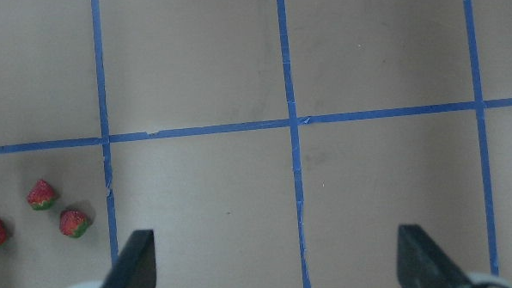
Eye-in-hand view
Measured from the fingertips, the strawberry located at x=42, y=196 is 42.4 centimeters away.
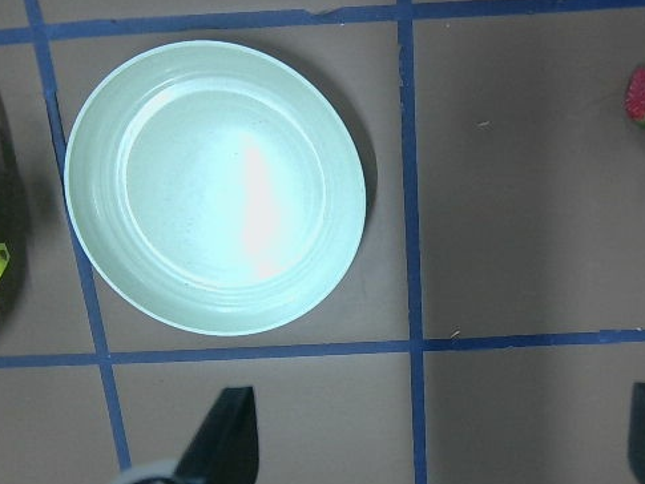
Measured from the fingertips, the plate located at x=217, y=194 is 31.2 centimeters away.
